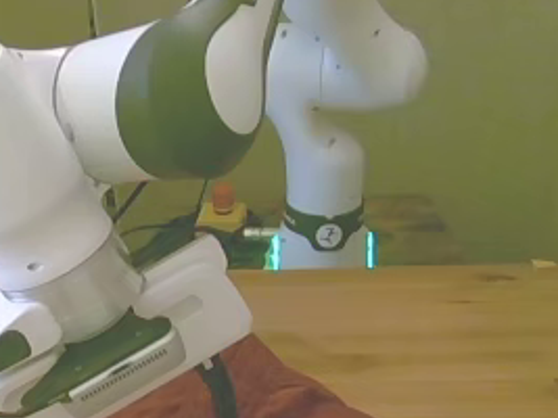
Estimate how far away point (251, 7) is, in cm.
52.0
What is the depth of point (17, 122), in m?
0.469
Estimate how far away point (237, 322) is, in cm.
59.3
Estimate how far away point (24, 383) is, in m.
0.564
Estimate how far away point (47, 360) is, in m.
0.547
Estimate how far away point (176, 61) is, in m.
0.465
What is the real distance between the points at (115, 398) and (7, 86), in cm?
23.0
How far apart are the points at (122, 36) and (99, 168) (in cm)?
8.3
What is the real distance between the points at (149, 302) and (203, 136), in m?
0.132
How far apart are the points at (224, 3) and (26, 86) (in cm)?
13.2
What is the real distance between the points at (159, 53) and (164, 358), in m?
0.215
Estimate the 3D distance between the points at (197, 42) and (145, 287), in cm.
16.7
